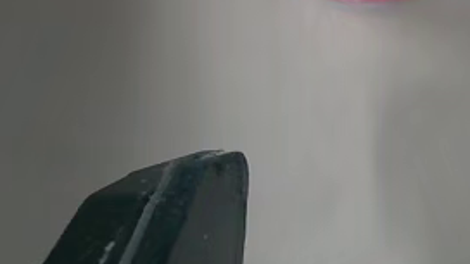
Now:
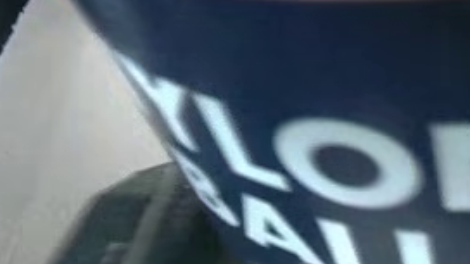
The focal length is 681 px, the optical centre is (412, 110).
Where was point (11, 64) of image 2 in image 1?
out of view
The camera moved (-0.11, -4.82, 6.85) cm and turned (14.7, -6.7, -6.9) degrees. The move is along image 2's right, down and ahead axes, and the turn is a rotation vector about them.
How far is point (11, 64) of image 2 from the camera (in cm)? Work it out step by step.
Same point in image 1: out of view, so can't triangulate
Depth ≈ 16.6 cm
